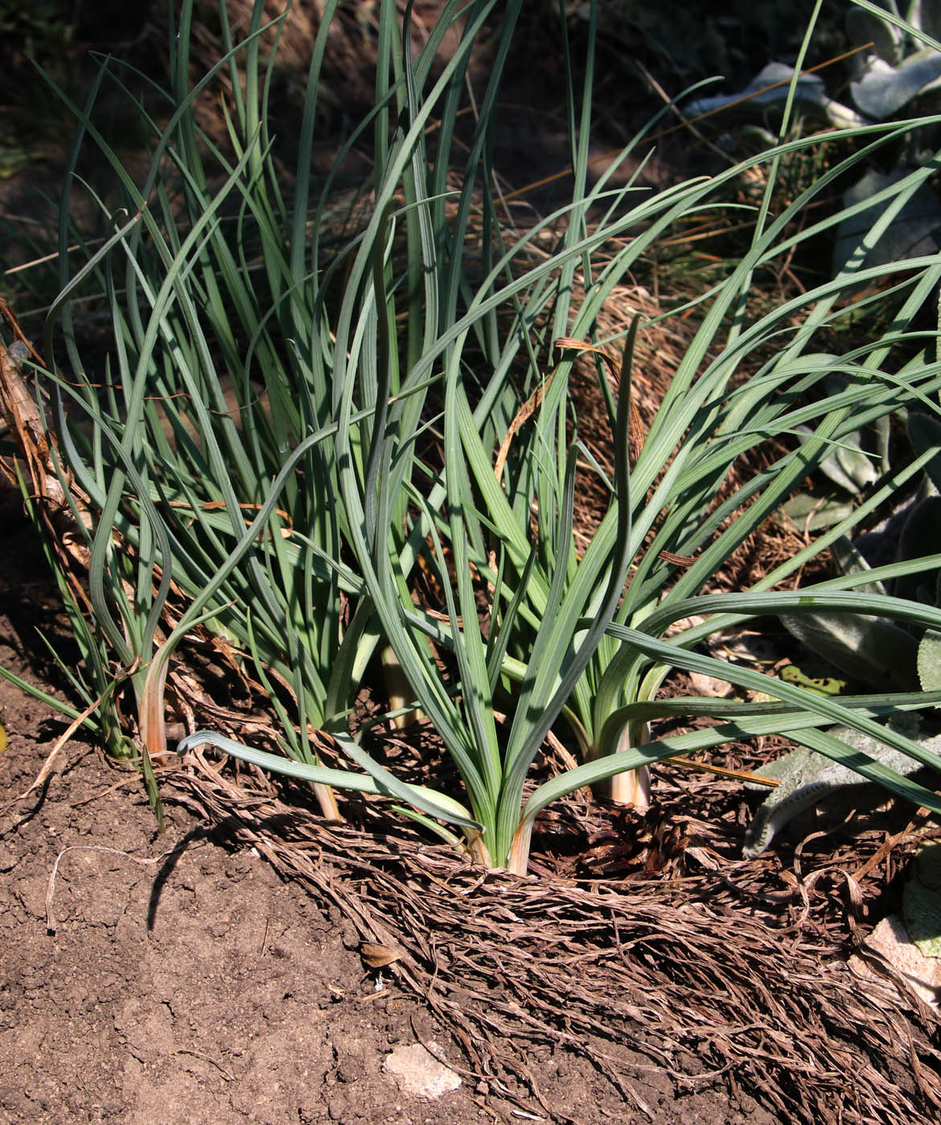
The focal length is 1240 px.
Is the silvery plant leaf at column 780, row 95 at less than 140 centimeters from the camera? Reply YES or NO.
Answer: YES
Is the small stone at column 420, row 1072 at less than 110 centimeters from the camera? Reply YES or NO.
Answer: YES
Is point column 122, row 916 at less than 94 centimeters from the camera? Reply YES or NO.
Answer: YES
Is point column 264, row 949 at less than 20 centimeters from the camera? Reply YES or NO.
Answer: NO
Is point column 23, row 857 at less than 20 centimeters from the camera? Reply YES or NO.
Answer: NO
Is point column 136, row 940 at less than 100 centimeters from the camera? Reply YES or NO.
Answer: YES
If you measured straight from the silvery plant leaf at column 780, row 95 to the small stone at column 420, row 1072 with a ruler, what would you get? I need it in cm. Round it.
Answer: around 56 centimeters
